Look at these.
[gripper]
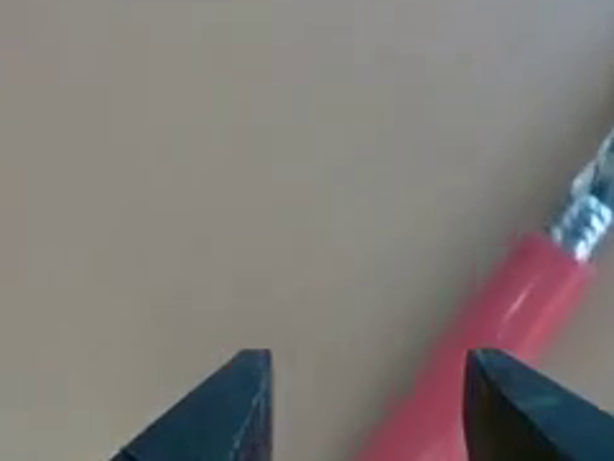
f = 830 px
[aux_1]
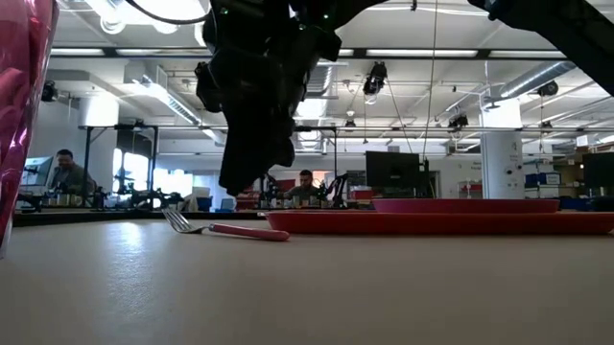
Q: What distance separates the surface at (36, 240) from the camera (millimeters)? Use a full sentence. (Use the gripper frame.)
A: The distance from the camera to the surface at (36, 240) comes out to 175 mm.
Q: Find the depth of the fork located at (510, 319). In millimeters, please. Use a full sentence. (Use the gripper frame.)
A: The z-distance from the camera to the fork located at (510, 319) is 147 mm.
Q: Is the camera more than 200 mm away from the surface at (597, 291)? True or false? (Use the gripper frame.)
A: false
